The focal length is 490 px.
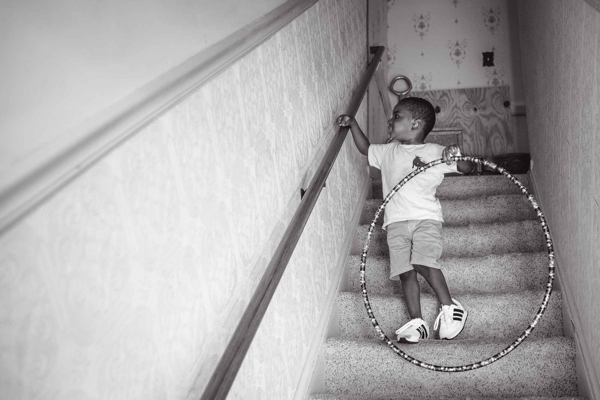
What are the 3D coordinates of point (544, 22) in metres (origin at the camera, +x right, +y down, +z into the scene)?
(1.25, -0.91, 2.53)

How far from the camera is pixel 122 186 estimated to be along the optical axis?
0.74 m

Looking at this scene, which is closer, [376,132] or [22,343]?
[22,343]

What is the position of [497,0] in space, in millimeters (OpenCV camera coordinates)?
(1763, -1781, 4418)

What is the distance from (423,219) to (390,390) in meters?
0.81

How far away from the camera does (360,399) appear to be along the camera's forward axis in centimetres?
170

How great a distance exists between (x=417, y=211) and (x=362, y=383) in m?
0.85

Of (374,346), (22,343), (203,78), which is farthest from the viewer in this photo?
(374,346)

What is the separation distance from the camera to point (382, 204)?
2.30 meters

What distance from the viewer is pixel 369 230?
219 centimetres

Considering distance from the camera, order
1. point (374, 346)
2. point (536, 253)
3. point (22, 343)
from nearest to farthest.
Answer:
point (22, 343) < point (374, 346) < point (536, 253)

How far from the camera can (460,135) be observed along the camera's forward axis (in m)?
4.48

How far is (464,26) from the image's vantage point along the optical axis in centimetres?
448

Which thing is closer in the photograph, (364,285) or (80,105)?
(80,105)

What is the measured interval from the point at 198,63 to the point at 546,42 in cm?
209

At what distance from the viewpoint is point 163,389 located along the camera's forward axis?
843 mm

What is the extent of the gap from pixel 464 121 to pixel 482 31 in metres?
0.81

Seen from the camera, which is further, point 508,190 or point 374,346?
point 508,190

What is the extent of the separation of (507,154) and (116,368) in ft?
12.9

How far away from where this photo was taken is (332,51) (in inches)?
94.1

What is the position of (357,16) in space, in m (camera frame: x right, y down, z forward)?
(0.37, -1.18, 3.18)

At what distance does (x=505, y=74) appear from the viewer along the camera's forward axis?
4418mm

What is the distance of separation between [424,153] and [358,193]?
0.61m
